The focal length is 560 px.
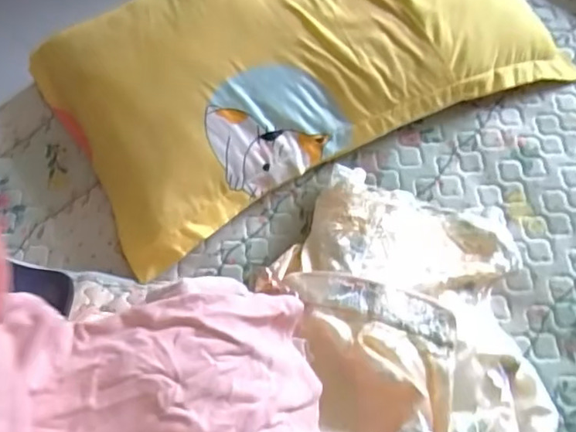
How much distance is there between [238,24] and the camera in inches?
29.32

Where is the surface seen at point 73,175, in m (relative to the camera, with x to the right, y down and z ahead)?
(-0.298, -0.056, 0.731)

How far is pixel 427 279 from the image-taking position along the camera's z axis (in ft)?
2.149

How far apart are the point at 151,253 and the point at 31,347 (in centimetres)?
29.1

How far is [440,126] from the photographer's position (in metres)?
0.840

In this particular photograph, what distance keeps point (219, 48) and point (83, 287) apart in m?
0.355

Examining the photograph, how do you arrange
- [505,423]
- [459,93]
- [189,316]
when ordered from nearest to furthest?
[189,316]
[505,423]
[459,93]

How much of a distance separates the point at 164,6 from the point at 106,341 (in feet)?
1.667

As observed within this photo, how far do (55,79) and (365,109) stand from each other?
445 millimetres

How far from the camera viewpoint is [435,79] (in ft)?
2.594

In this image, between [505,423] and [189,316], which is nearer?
[189,316]

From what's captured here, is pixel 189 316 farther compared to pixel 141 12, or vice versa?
pixel 141 12

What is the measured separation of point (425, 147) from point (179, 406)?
0.540 meters

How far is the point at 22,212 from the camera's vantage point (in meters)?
0.696

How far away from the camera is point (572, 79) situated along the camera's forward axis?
2.943 feet

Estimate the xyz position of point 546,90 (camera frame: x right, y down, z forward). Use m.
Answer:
(0.375, -0.191, 0.890)

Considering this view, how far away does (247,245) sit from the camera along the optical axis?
0.730 m

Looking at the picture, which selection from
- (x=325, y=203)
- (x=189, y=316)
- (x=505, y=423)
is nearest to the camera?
(x=189, y=316)

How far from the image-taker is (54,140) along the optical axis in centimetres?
75.0

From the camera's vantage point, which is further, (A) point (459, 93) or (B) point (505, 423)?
(A) point (459, 93)

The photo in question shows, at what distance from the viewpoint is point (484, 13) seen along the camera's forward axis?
32.68 inches

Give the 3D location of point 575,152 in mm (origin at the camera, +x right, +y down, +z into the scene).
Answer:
(394, -93, 852)

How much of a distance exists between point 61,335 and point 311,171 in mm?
433
